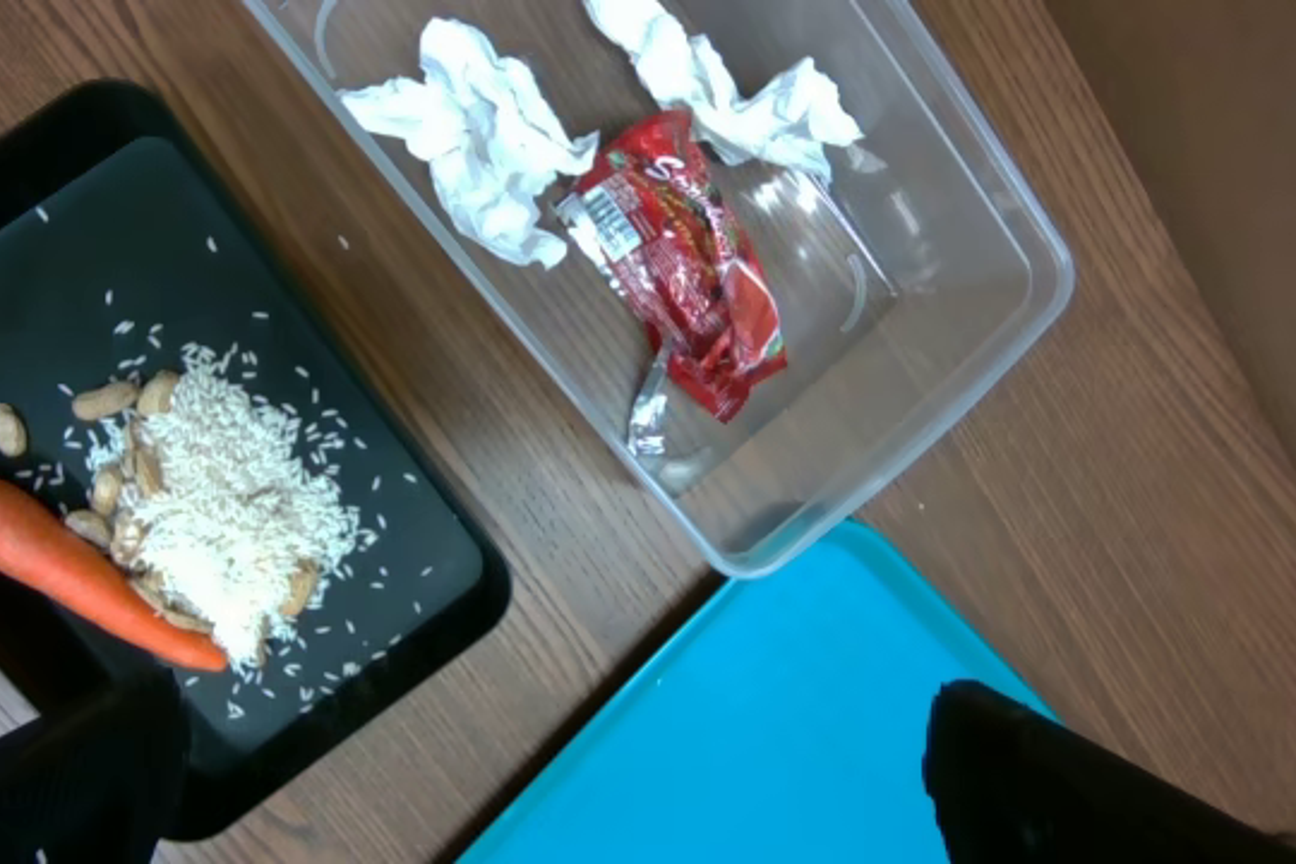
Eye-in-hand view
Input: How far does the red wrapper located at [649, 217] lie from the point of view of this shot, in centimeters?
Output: It's 34.6 centimeters away.
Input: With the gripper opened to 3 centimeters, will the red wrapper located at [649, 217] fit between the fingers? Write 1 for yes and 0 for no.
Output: 0
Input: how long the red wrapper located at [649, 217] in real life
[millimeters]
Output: 127 millimeters, roughly.
